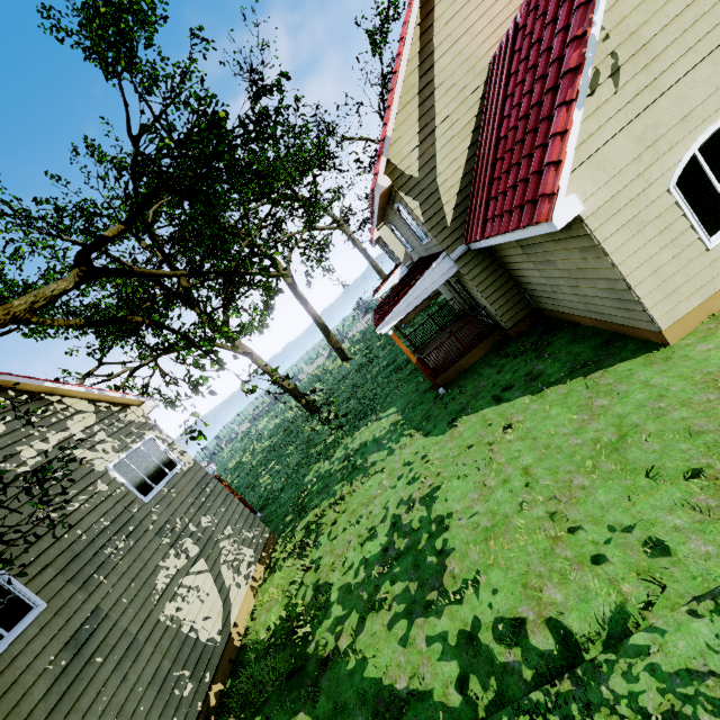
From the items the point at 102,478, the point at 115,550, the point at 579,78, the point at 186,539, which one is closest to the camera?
the point at 579,78

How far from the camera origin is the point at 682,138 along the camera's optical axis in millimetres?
5730

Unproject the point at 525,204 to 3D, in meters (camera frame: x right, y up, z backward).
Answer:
(3.06, 2.87, -6.63)

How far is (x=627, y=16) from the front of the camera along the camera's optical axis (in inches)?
212

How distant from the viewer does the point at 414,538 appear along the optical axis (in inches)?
293

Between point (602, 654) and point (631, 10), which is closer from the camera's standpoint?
point (602, 654)

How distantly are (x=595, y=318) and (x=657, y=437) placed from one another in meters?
3.86

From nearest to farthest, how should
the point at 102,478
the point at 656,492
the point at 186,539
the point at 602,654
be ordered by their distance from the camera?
the point at 602,654, the point at 656,492, the point at 102,478, the point at 186,539

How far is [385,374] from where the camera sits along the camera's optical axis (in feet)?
65.0

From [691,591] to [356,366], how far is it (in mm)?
24302

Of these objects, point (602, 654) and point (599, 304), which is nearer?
point (602, 654)

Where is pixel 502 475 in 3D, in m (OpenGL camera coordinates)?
(2.79, -2.26, -7.06)

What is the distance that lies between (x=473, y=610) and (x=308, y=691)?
3.45 metres

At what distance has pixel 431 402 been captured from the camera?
1228cm

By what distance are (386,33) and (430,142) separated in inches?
886

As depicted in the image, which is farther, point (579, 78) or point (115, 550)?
point (115, 550)

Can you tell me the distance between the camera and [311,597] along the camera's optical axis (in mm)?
8391

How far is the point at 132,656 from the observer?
7.11 metres

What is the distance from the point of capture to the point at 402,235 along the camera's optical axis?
16156 millimetres

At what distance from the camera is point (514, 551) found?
5.55m

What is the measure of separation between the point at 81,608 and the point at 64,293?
22.6ft

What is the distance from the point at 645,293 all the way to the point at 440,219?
6007 millimetres

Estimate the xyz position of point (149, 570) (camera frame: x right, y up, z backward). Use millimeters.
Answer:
(-4953, -4953, -8453)
